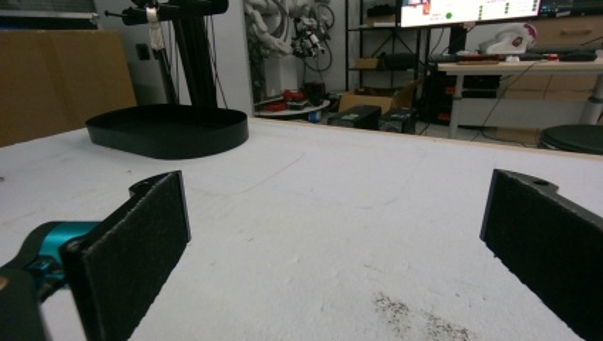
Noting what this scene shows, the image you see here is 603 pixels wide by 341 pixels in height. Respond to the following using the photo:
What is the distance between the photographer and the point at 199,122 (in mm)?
542

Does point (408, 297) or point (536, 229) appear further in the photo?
point (408, 297)

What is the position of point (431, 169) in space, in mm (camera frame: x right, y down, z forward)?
(134, 0, 318)

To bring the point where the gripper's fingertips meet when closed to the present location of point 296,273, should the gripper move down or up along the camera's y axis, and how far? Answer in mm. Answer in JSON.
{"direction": "down", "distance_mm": 57}

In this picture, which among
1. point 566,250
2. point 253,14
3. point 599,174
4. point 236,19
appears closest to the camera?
point 566,250

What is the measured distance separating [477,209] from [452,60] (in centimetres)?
131.1

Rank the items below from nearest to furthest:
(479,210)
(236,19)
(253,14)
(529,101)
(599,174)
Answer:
(479,210)
(599,174)
(529,101)
(236,19)
(253,14)

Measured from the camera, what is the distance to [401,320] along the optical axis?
15.5cm

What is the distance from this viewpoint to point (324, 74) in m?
3.38

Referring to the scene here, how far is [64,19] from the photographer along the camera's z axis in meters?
1.95

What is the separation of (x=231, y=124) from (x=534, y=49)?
5.255ft

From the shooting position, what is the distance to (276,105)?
2962 mm

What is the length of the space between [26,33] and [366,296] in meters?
1.97

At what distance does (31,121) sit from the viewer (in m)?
1.53

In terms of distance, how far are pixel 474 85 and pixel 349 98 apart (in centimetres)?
97.8

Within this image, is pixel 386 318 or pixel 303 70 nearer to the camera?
pixel 386 318

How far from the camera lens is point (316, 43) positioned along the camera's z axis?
2992 millimetres

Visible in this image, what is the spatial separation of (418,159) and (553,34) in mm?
2006

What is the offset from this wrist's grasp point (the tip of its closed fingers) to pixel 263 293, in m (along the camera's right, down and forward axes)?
(-0.030, 0.064, 0.065)

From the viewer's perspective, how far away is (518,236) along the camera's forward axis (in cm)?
8.1

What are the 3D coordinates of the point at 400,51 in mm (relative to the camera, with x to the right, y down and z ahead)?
(942, -1124, 2923)

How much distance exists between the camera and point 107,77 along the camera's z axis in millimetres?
1770

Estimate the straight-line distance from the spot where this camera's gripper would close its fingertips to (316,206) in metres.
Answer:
0.15

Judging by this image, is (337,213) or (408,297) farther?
(337,213)

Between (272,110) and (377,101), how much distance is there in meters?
1.06

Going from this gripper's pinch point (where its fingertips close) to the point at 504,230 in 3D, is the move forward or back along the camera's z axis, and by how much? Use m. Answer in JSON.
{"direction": "back", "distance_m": 0.026}

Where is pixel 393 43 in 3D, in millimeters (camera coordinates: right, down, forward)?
(875, -1206, 2924)
